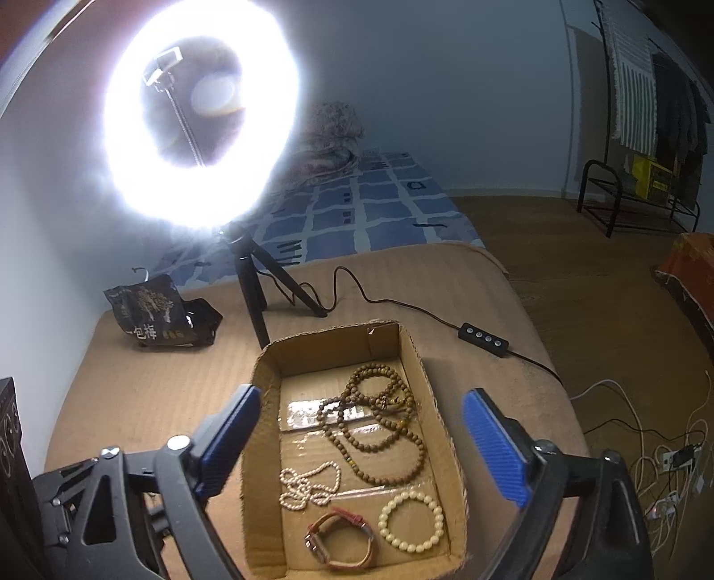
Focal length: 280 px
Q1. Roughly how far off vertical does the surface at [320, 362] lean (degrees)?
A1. 9°

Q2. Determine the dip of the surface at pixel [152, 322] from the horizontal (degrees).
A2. 72°

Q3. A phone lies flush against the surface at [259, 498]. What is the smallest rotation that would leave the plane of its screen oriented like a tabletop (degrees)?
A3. 78°

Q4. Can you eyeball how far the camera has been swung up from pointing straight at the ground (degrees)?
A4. 52°

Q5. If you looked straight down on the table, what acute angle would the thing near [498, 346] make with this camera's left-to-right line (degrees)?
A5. 41°

